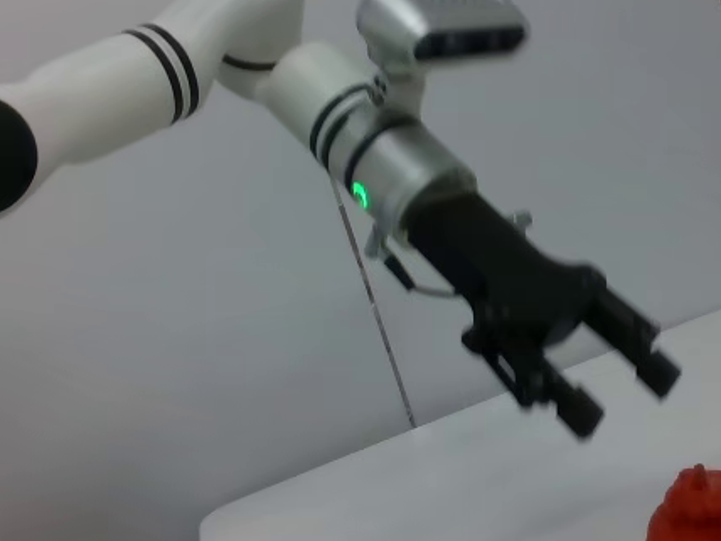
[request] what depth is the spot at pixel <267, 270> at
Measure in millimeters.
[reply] About 916 millimeters from the camera.
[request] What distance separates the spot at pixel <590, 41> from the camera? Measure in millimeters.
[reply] Its depth is about 918 millimeters.
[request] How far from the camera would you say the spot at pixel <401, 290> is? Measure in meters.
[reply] It's about 0.937 meters away.
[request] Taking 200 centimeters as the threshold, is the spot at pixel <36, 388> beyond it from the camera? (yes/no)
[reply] No
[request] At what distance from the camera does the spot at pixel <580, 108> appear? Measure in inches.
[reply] About 36.5 inches.
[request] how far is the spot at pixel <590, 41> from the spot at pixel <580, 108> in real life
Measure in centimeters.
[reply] Best guess: 6.2 centimeters.
